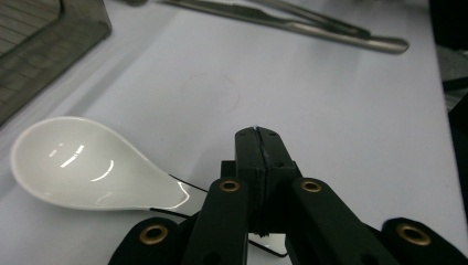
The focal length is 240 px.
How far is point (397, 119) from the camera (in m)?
0.169
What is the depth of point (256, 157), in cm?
7.9
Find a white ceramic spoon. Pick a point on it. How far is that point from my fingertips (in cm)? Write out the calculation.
Where the fingertips would meet: pixel (255, 146), depth ~ 11.2 cm
White ceramic spoon: pixel (83, 166), depth ~ 12.3 cm
Forward = object depth - fingertip depth = 12.3 - 11.2 = 1.1 cm
Right of the fingertips ~ -8.8 cm
Down from the fingertips ~ 1.1 cm
Straight-line distance = sqrt(forward**2 + right**2 + down**2) = sqrt(1.1**2 + (-8.8)**2 + 1.1**2) = 8.9 cm
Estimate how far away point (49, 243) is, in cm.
10.7
